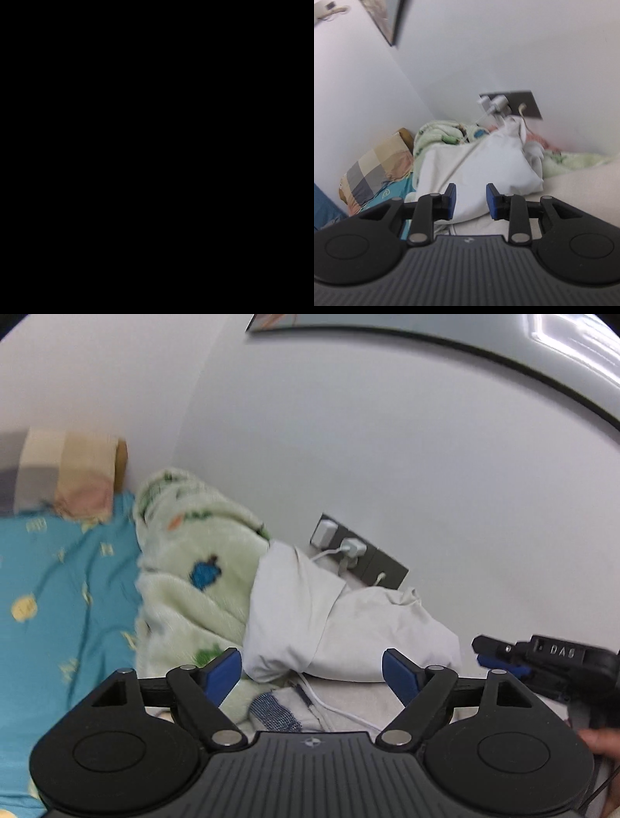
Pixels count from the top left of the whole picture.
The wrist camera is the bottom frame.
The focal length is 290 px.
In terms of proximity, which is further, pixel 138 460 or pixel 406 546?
pixel 138 460

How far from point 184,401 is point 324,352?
0.598m

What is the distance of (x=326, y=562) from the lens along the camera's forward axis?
47.9 cm

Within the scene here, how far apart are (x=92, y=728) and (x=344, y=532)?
17.35 inches

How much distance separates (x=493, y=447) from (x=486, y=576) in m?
0.181

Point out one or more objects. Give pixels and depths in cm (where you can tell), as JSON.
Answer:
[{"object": "teal patterned sheet", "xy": [70, 608], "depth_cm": 42.9}, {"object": "checked pillow", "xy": [58, 477]}, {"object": "white garment", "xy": [341, 624]}, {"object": "pale green fleece blanket", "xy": [190, 562]}, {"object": "dark wall socket plate", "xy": [372, 560], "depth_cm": 43.9}, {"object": "white cable", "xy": [333, 710]}]

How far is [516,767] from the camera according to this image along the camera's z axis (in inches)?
1.62

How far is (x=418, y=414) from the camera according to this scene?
35.9 cm

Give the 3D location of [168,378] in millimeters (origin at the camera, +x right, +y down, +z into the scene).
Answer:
(-583, -842, 840)

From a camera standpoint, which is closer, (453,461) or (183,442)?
(453,461)

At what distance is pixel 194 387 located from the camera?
28.41 inches

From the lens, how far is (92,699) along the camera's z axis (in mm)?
64

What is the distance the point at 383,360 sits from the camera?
370 millimetres

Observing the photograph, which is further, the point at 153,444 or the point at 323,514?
the point at 153,444

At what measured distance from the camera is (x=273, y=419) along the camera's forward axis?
1.742 ft

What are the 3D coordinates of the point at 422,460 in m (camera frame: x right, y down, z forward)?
(0.157, -0.180, 0.367)

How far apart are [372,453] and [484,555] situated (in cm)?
22.7

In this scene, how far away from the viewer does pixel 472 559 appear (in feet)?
1.128
